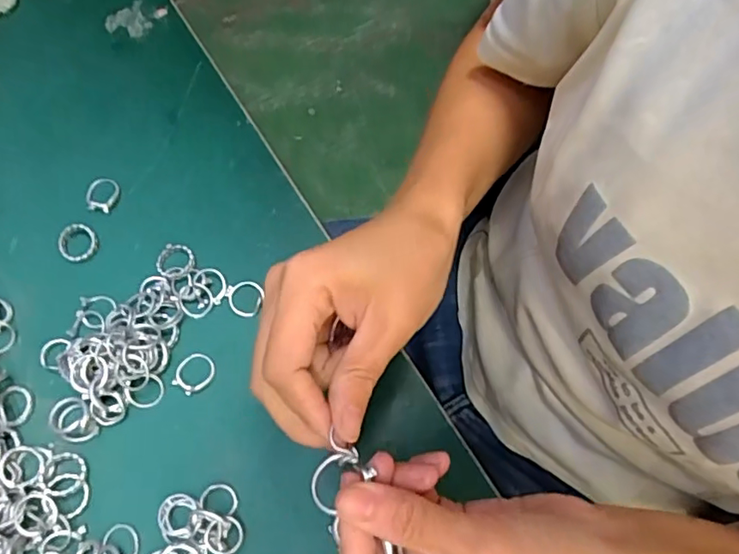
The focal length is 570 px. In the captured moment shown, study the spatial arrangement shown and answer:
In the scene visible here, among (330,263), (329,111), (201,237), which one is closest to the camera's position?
(330,263)

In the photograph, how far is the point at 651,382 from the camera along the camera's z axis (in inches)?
10.01

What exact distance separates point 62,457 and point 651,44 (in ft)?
1.159

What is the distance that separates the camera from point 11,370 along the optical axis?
0.334 metres

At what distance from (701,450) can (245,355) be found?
0.781 ft

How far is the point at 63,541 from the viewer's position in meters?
0.302

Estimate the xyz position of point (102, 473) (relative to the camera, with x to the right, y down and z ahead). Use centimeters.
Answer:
(-15.0, 11.1, 31.5)

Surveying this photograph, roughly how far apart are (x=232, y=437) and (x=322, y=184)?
34.38 inches

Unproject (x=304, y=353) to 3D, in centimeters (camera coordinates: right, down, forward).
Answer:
(-2.5, 2.9, 21.4)

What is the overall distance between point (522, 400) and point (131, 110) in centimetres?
34.5

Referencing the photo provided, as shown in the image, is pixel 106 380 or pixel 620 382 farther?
pixel 106 380

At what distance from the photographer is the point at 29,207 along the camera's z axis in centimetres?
37.1

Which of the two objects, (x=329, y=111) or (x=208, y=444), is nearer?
(x=208, y=444)

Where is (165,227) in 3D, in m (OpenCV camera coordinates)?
(-0.133, -0.032, 0.365)

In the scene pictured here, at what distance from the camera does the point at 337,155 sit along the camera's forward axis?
3.919 ft

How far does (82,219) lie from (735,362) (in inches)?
14.37

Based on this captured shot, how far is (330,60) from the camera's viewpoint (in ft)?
4.193

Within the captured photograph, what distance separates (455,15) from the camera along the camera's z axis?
136.5cm

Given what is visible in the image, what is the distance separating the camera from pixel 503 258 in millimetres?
405

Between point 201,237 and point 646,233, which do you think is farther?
point 201,237

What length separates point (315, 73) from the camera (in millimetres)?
1285

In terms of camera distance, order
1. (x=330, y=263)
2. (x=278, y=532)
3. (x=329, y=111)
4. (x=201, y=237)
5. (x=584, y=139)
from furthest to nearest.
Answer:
(x=329, y=111) → (x=201, y=237) → (x=278, y=532) → (x=584, y=139) → (x=330, y=263)
